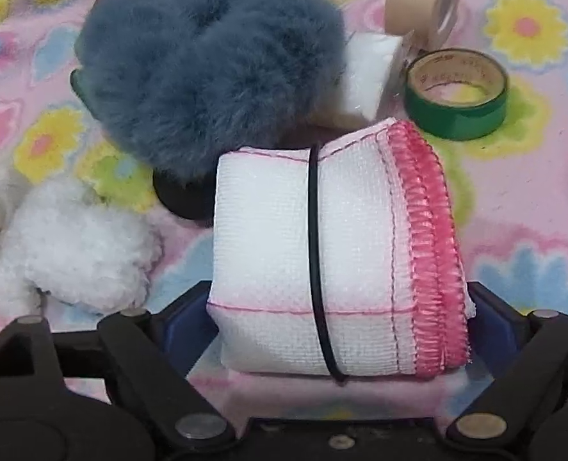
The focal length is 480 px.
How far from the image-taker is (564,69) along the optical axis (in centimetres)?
20.3

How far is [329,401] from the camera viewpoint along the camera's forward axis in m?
0.15

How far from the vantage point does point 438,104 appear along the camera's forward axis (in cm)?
18.8

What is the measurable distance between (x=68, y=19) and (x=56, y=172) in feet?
0.49

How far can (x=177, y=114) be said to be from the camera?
15.3 cm

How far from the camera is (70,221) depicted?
19.0 cm

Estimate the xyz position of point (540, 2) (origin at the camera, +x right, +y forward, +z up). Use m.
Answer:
(0.151, 0.230, 0.133)

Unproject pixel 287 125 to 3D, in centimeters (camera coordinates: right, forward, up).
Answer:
(0.1, 16.3, 3.6)

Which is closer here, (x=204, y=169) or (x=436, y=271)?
(x=436, y=271)

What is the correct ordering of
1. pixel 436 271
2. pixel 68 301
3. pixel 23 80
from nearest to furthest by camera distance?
pixel 436 271 → pixel 68 301 → pixel 23 80

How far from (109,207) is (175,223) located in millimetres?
30

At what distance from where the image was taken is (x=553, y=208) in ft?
0.55

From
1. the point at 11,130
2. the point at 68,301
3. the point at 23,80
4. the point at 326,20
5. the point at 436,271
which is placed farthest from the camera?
the point at 23,80

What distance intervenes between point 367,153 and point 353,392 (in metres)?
0.08

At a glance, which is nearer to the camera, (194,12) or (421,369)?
(421,369)

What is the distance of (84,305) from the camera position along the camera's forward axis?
0.601 feet

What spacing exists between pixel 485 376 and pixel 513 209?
6.8 centimetres

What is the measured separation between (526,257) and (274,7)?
5.15 inches

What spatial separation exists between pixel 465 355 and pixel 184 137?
11.0cm

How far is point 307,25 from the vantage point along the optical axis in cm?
15.8

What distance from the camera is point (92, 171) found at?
0.779ft

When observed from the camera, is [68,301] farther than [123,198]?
No

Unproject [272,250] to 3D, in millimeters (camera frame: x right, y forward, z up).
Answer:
(-3, 127, -5)
